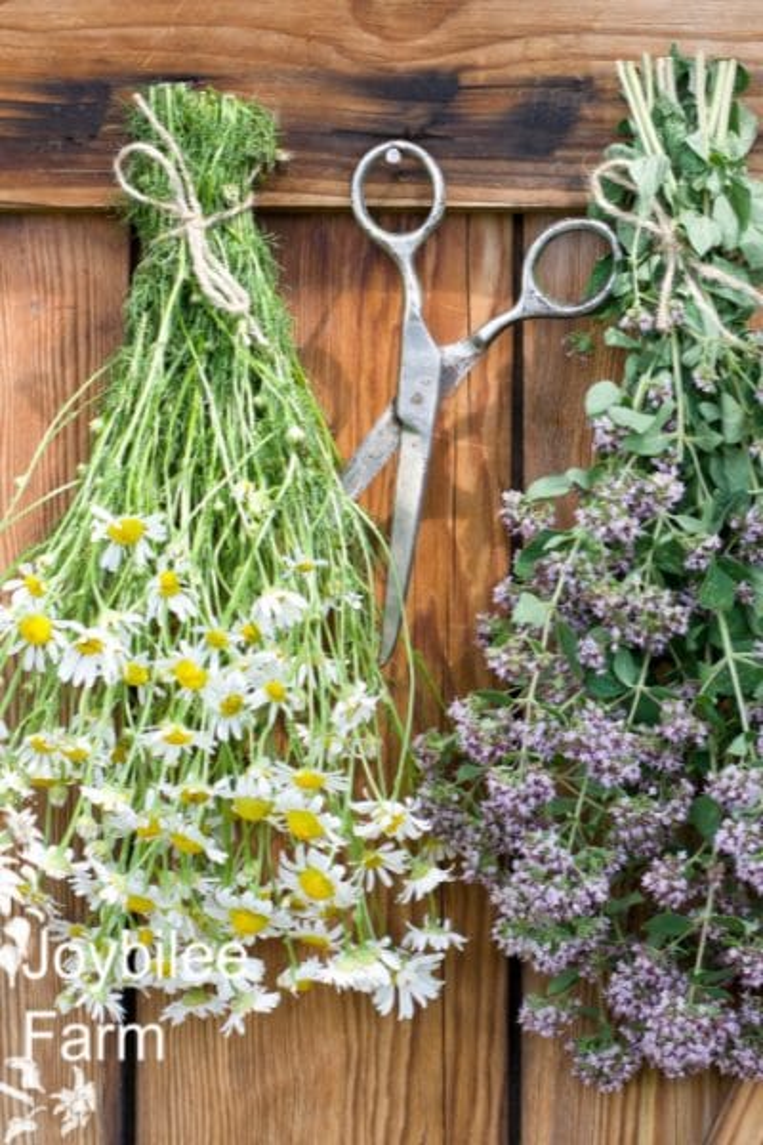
[INFO] the twine bow seen at (191, 220) distance from lens (cm): 103.7
[INFO] the spot at pixel (647, 817) camera range (cm): 100.6
[INFO] the scissors seen at (433, 365) depth estimate (cm): 105.7
[INFO] viewer distance to the scissor handle loop seen at (372, 226) (cm): 107.1
[INFO] the scissor blade seen at (405, 531) observed depth (cm): 105.4
[INFO] the scissor handle loop seen at (372, 226) to the twine bow seen at (191, 220) straight line (cm): 7.6
[INFO] estimated 3D distance, the scissor blade seen at (405, 531) to the scissors seen at (433, 365) (cm): 6.5
[INFO] camera range to the spot at pixel (142, 510) (cm): 102.7
